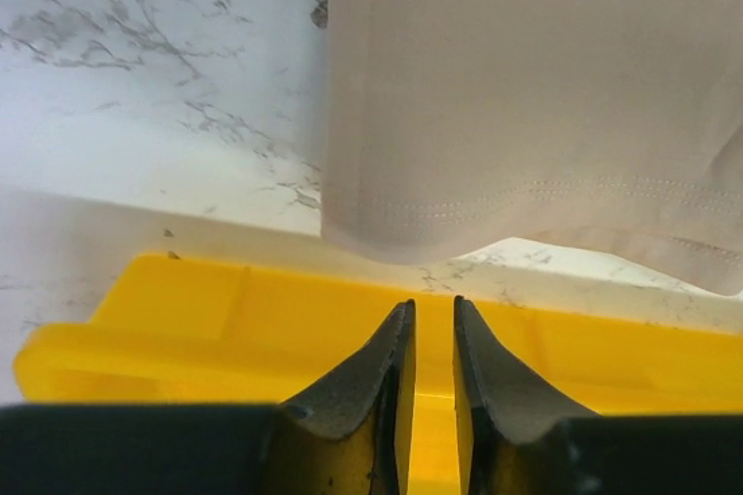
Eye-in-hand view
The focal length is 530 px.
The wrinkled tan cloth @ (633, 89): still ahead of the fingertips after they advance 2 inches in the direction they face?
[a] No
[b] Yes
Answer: [b]
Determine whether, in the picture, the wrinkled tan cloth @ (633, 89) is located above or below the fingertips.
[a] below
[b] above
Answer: [b]
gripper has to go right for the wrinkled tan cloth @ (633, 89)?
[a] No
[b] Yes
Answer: [b]
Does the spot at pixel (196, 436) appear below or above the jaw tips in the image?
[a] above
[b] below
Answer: [b]
